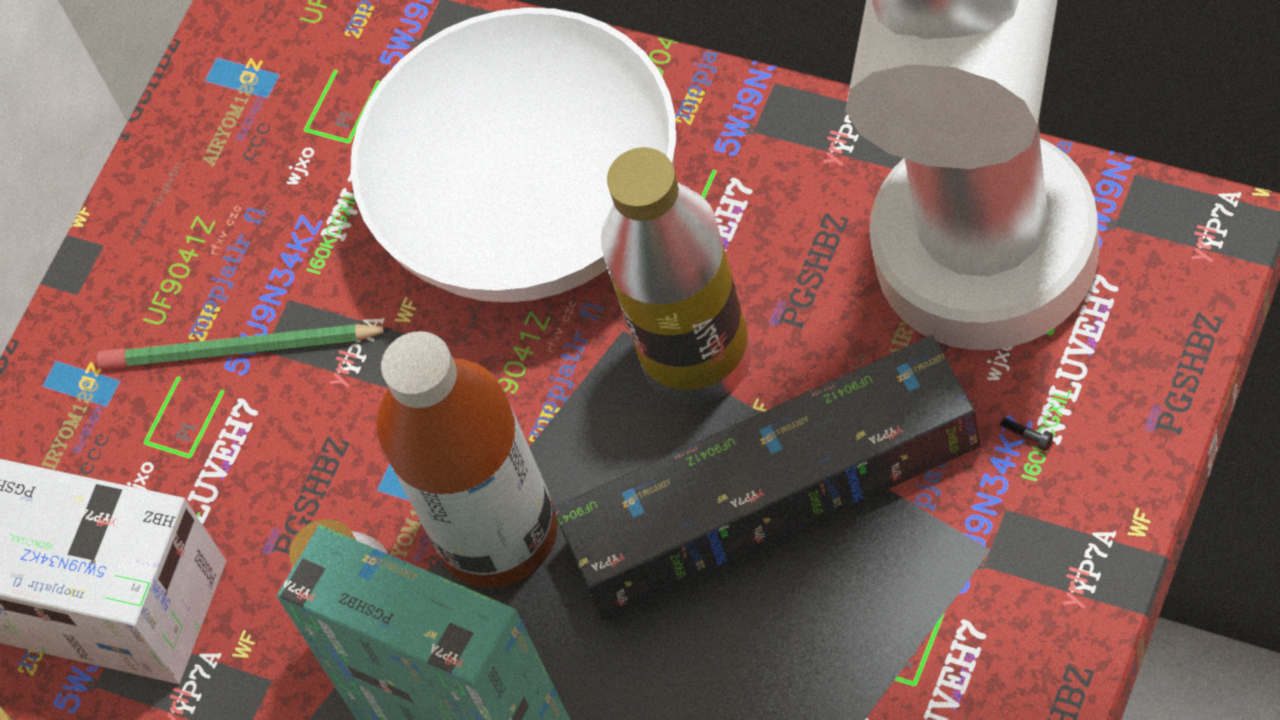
what is distance of the bowl near (506, 150) to the camera
Answer in m.
Answer:
1.59 m.
What is the depth value of the bottle near (464, 463)? Answer in m.
Answer:
1.38 m.
Is the bolt near (1029, 433) out past 0.8 m from the camera?
Answer:
Yes.
Under 2.6 m from the camera, the pencil near (235, 345)?
Answer:
Yes.
